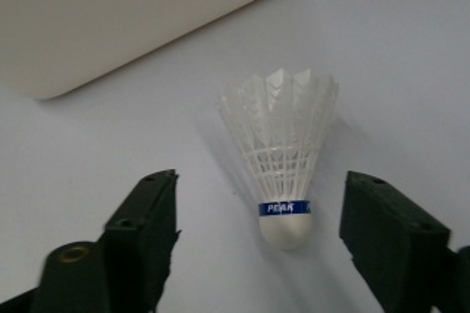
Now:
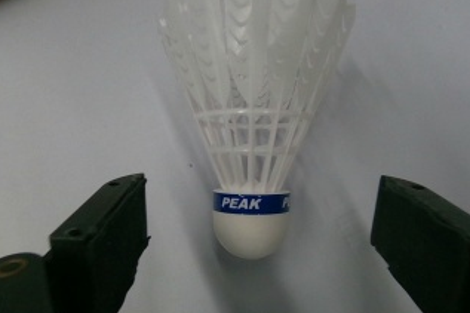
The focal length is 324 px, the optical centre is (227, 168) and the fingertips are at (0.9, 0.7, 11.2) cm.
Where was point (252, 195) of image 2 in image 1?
[287, 202]
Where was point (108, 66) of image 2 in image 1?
[167, 128]
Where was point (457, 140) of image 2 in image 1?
[419, 164]
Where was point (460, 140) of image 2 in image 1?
[421, 164]
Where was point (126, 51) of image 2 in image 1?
[180, 118]
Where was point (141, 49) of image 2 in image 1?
[191, 116]
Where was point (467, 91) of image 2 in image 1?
[421, 132]
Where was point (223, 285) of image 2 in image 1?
[268, 275]
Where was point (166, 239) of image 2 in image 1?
[222, 245]
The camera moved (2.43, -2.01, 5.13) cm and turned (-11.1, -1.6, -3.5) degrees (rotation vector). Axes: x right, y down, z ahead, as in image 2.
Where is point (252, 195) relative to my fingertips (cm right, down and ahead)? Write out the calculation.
In image 1: (287, 202)
Lens distortion: small
Corrected for the turn = (287, 202) rotated by (11.1, 1.6, 3.5) degrees = (296, 143)
Disparity in y = 143 − 195 = -52 px
Pixels from centre = 143 − 168 = -25 px
Depth = (focal length × move down − pixels from centre × move ahead) / disparity = (324 × (-2.01) − (-25) × 5.13) / (-52) = (-651.24 − (-128.25)) / (-52) = -522.99 / (-52) = 10.1 cm
Right of the camera = (x − centre x) × depth / focal length = (252 − 227) × 10.1 / 324 = 0.8 cm
Down from the camera = (y − centre y) × depth / focal length = (195 − 168) × 10.1 / 324 = 0.8 cm
From the fingertips = (right, down, depth) − fingertips = (0.8, 0.8, 10.1) − (0.9, 0.7, 11.2) = (-0.1, 0.1, -1.1) cm
If I closed now, would that point be between the fingertips? yes
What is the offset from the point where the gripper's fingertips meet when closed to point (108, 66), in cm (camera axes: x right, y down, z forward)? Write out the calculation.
In image 1: (167, 128)
Lens distortion: small
Corrected for the turn = (167, 128) rotated by (11.1, 1.6, 3.5) degrees = (178, 59)
Disparity in x = 178 − 108 = 70 px
Pixels from centre = 178 − 227 = -49 px
Depth = (focal length × move right − pixels from centre × move ahead) / disparity = (324 × 2.43 − (-49) × 5.13) / 70 = (787.32 − (-251.37)) / 70 = 1038.69 / 70 = 14.8 cm
Right of the camera = (x − centre x) × depth / focal length = (108 − 227) × 14.8 / 324 = -5.4 cm
Down from the camera = (y − centre y) × depth / focal length = (66 − 168) × 14.8 / 324 = -4.7 cm
From the fingertips = (right, down, depth) − fingertips = (-5.4, -4.7, 14.8) − (0.9, 0.7, 11.2) = (-6.3, -5.4, 3.6) cm
If I closed now, would that point be between the fingertips? no
